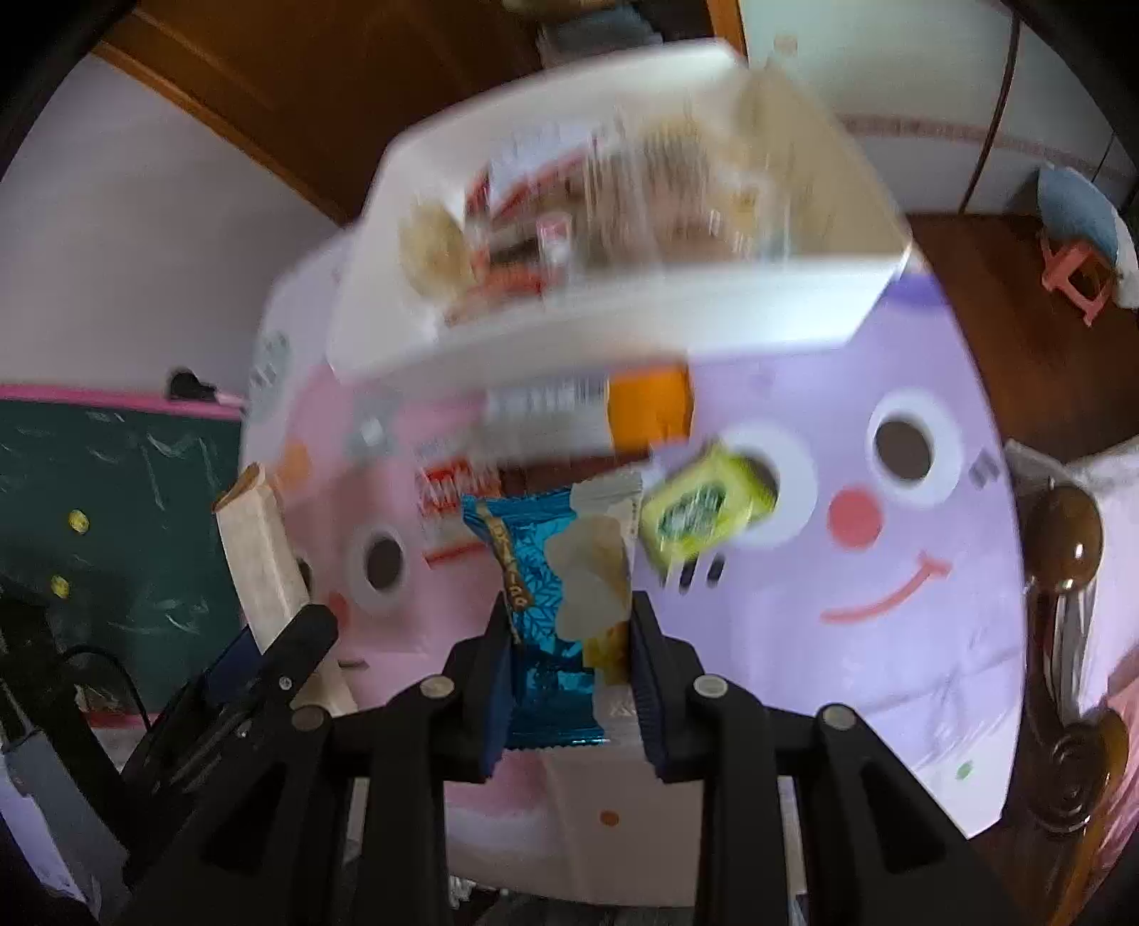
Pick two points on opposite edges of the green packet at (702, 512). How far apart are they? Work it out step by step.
Physical size: about 4.4 cm
Edges: (673, 473), (724, 542)
Apparent size = sqrt((724 - 673)^2 + (542 - 473)^2) = 86 px
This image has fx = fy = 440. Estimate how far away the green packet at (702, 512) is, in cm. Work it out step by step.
Depth = focal length * physical size / apparent size = 440 * 4.4 / 86 = 22.5 cm
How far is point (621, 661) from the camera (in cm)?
10.0
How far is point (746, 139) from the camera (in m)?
0.247
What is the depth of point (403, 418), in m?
0.313
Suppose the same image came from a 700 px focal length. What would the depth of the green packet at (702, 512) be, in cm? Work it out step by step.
Depth = focal length * physical size / apparent size = 700 * 4.4 / 86 = 35.8 cm
